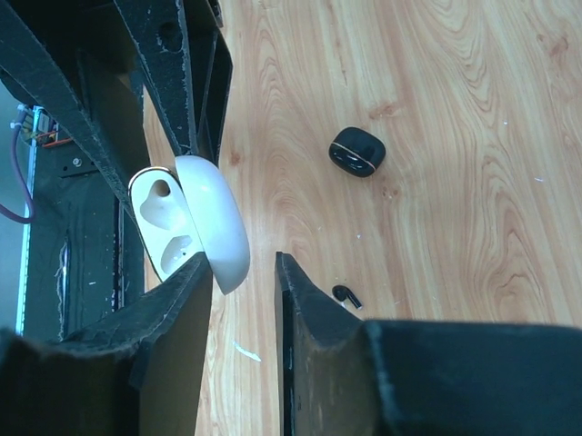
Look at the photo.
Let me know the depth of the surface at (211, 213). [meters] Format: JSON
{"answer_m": 0.128}
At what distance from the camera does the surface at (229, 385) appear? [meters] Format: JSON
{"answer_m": 0.382}
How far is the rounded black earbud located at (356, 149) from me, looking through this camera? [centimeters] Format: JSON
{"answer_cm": 39.9}
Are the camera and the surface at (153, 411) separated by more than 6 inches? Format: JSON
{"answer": false}
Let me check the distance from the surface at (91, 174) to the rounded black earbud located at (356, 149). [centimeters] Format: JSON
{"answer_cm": 32.3}
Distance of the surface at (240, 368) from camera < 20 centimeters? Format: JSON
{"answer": false}
